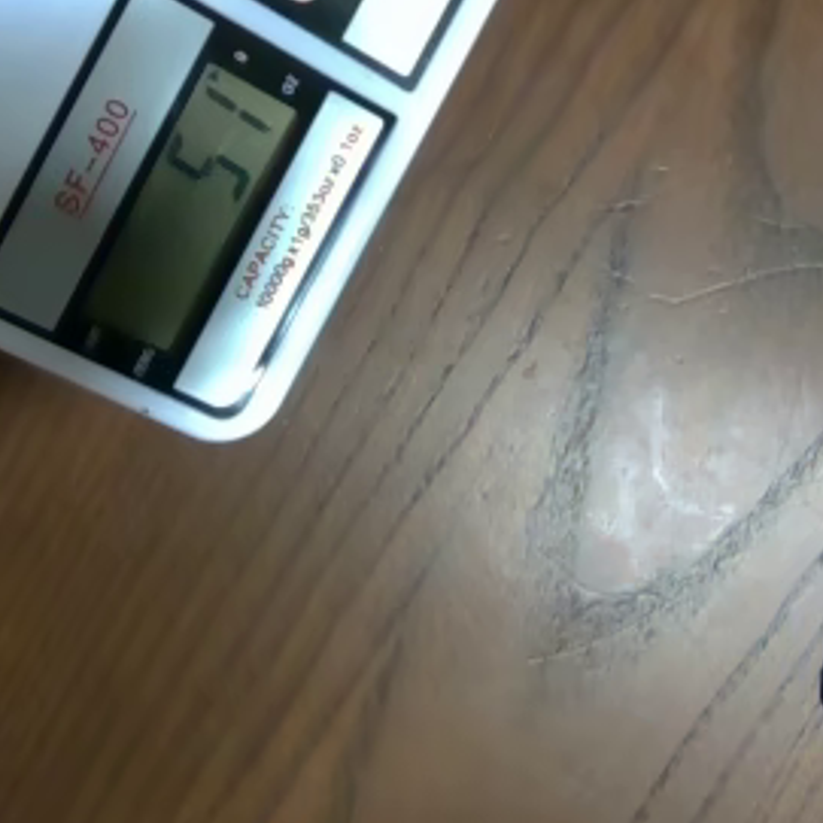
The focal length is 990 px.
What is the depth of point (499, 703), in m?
0.220
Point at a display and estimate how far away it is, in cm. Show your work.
Location: (223, 153)
Opposite edges: (127, 331), (255, 90)
Span in the image = sqrt((255 - 127)^2 + (331 - 90)^2) = 273 px
Real span ≈ 5.1 cm
Distance from the camera = focal length * real span / span in the image = 990 * 5.1 / 273 = 18.5 cm
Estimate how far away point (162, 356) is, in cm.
18.7
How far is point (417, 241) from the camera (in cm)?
21.0
